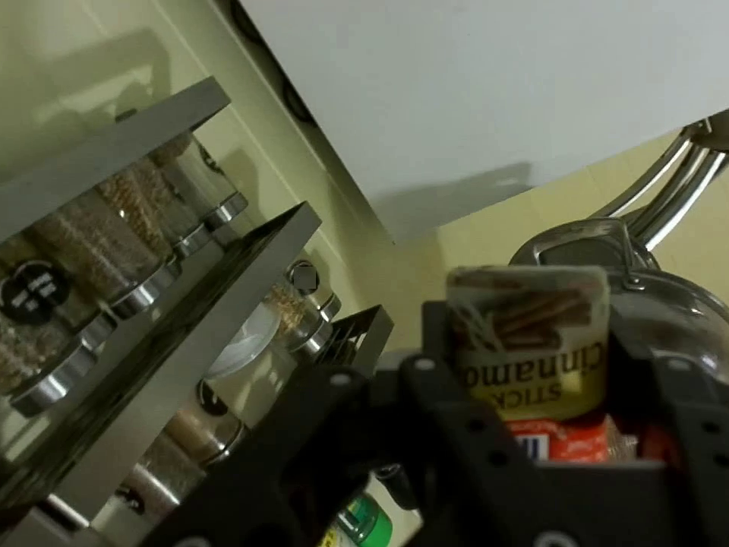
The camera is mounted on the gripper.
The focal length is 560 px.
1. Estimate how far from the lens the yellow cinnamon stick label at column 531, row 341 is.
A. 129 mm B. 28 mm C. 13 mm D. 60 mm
A
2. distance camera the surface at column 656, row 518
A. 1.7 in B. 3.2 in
B
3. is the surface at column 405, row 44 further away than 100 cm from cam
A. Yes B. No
B
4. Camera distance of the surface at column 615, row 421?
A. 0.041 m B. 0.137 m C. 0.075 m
B
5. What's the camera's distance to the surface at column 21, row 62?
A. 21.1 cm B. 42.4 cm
B
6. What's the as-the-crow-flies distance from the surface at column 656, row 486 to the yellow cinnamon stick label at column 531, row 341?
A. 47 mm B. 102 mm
A
